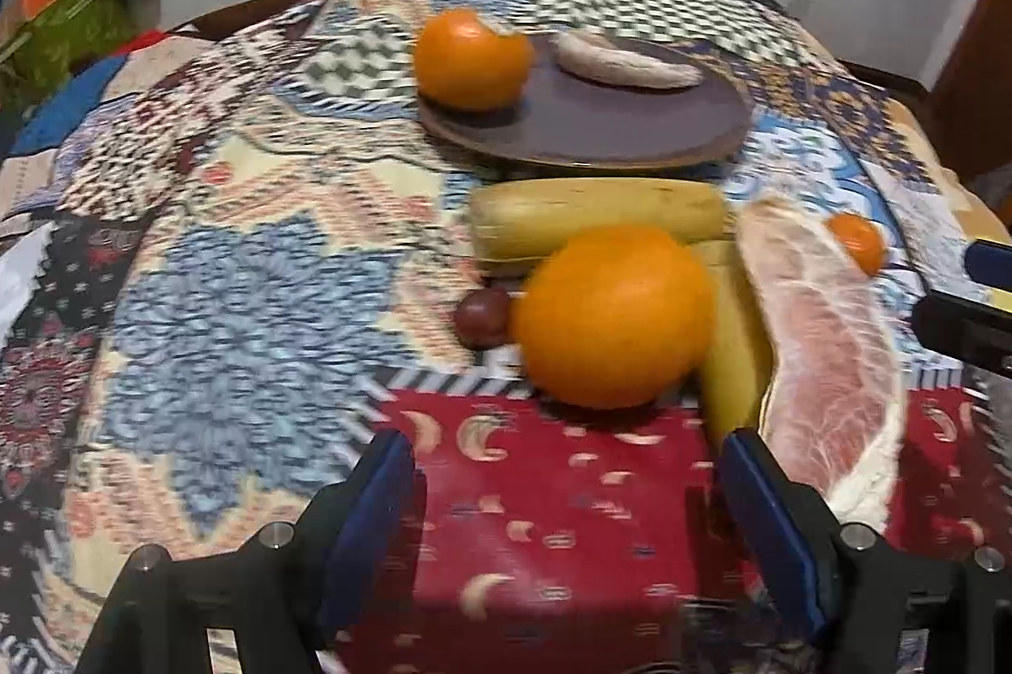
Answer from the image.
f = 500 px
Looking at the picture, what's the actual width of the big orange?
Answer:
6.1 centimetres or so.
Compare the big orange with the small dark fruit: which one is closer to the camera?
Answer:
Closer: the big orange
